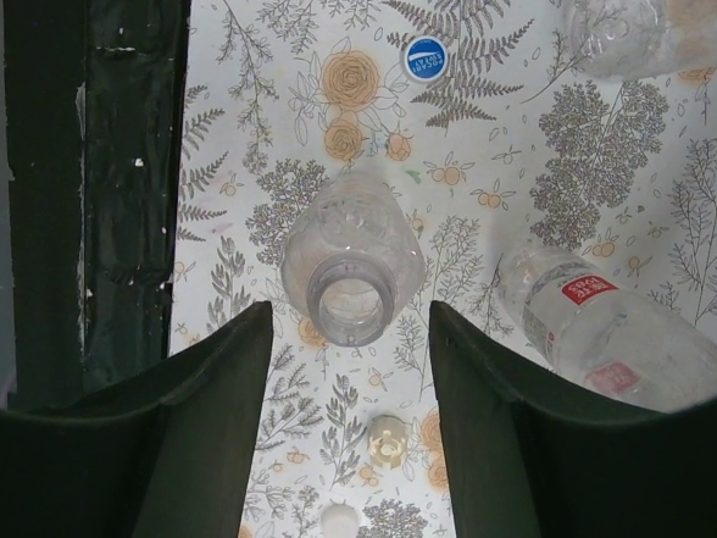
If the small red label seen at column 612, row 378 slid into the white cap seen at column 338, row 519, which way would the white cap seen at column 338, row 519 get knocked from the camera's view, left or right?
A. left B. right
A
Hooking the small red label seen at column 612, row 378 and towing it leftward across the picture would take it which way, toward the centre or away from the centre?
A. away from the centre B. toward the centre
B
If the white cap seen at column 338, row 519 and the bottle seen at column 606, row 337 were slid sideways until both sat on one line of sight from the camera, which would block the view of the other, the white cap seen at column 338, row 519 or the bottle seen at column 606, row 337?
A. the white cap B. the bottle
B
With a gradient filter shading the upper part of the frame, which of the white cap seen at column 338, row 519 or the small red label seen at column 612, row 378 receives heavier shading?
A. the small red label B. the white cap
A
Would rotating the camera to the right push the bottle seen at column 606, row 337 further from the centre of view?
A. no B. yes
A
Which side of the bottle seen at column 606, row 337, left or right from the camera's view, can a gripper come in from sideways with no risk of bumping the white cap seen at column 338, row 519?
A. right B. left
A
